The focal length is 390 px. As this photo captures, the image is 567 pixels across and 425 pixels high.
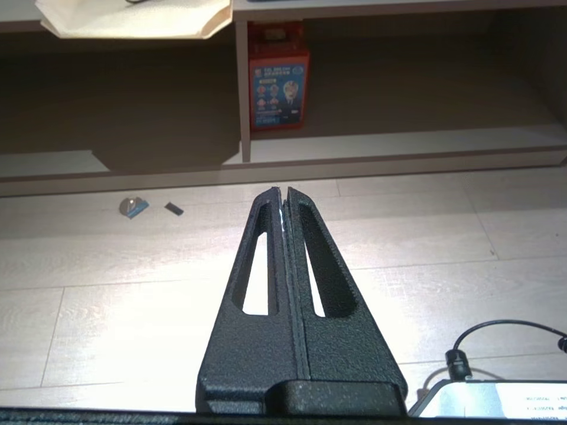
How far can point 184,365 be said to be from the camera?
0.683 m

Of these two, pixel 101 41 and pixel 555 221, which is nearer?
pixel 555 221

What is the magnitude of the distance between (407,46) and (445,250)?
0.643 meters

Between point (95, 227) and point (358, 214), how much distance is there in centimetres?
60.0

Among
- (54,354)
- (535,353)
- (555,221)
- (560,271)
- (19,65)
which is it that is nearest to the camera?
(54,354)

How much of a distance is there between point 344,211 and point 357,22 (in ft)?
1.957

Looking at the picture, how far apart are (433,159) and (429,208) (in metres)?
0.118

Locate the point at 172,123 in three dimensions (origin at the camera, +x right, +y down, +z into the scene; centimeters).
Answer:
(-27.6, -22.3, 93.9)

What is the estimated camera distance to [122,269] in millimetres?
783

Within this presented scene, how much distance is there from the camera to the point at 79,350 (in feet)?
2.236

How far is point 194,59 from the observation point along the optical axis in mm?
1081

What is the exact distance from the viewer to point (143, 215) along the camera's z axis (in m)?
0.864

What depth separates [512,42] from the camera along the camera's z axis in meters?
1.150

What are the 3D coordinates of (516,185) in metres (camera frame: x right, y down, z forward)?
(0.563, -0.065, 0.986)

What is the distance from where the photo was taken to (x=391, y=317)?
0.767 meters

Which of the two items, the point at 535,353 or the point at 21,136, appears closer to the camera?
the point at 535,353

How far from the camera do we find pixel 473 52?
116.2 centimetres

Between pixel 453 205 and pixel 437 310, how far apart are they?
0.279m

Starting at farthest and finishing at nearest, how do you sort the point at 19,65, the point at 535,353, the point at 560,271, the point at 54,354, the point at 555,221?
1. the point at 19,65
2. the point at 555,221
3. the point at 560,271
4. the point at 535,353
5. the point at 54,354

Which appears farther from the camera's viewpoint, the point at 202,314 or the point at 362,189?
the point at 362,189

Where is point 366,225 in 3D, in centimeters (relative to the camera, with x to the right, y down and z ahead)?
(18.5, 2.9, 89.0)

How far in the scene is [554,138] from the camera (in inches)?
38.56

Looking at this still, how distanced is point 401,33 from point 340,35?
186 millimetres
